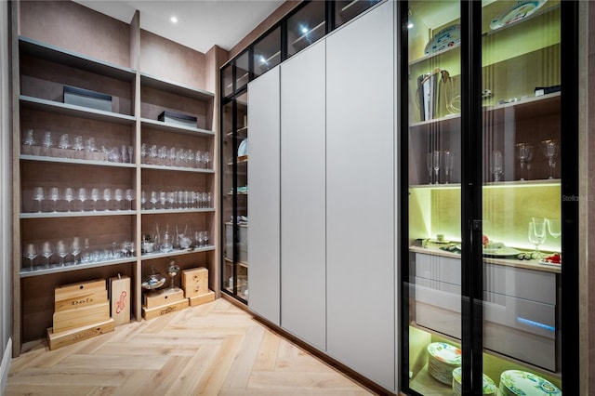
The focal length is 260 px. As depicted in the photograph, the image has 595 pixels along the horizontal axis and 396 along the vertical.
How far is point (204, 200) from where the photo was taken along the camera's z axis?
310cm

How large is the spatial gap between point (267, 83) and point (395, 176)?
4.93 ft

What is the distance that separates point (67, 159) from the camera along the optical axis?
2.15 metres

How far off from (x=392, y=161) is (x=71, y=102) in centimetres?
266

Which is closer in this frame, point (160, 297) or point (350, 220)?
point (350, 220)

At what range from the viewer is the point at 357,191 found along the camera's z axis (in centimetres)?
162

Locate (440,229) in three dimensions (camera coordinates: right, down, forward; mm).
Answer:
(755, 165, 1399)

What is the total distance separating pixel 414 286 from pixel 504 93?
103 cm

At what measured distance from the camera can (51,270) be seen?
6.88 feet

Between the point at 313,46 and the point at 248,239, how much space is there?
1727 mm

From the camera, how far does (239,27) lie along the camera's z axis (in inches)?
105

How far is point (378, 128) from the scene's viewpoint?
1513 millimetres

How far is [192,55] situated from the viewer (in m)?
3.17

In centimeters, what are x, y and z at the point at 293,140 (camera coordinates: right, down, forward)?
(-3, -45, 209)

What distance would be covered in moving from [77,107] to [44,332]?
1.94m

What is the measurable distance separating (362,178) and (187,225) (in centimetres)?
230

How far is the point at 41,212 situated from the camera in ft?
7.18

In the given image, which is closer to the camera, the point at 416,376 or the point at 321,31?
the point at 416,376

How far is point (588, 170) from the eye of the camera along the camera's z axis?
1005 mm

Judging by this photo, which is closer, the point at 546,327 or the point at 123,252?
the point at 546,327

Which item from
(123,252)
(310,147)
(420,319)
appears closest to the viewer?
(420,319)

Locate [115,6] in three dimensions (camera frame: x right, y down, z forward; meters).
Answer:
(-1.69, -1.78, 2.46)

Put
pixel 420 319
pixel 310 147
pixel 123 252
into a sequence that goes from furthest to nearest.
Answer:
pixel 123 252 > pixel 310 147 > pixel 420 319
